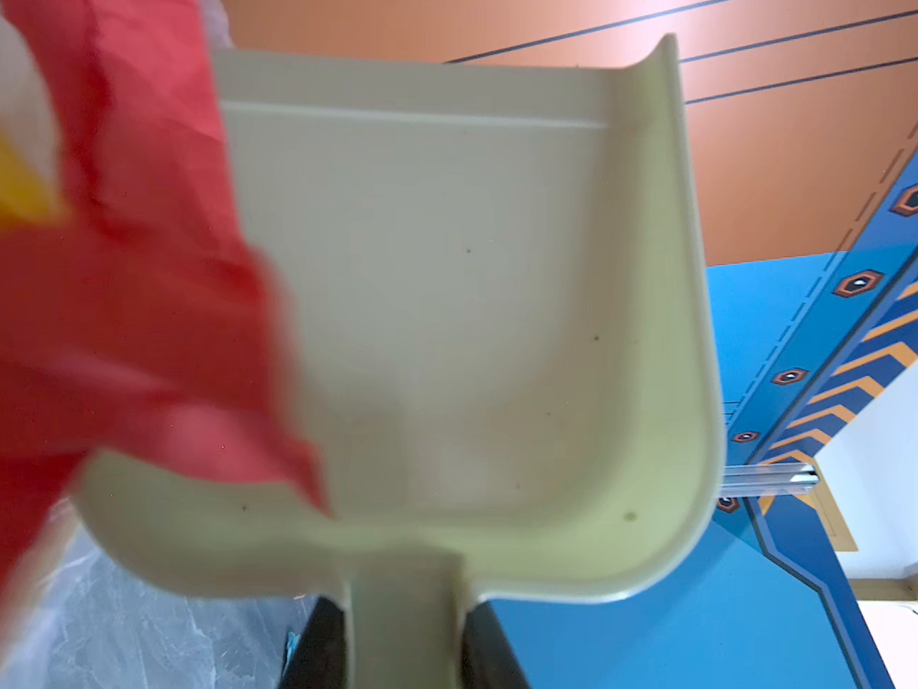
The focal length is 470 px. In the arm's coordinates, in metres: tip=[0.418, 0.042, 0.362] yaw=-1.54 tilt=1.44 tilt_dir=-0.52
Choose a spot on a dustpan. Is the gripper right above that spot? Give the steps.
Dustpan: at (474, 296)
Where the gripper would land: (50, 611)
Offset right in the image ≈ -0.011 m, ignoring height (the point only appears right of the landing spot because of the viewpoint)
Offset up in the image ≈ 0.057 m
Image right, in the arm's axes = (cos(yaw), sin(yaw)) = (cos(-1.54), sin(-1.54)) = (0.031, -1.000)
Image up, in the arm's axes = (-sin(yaw), cos(yaw)) = (1.000, 0.031)
Move = offset right × image right + offset up × image up = -0.011 × (0.031, -1.000) + 0.057 × (1.000, 0.031) = (0.057, 0.013) m
Target = tip + move = (0.418, 0.042) + (0.057, 0.013) = (0.475, 0.055) m
Length of the move = √(0.057² + 0.013²) = 0.058 m
Lined up (within 0.02 m)? 0.058 ≥ 0.02, so no
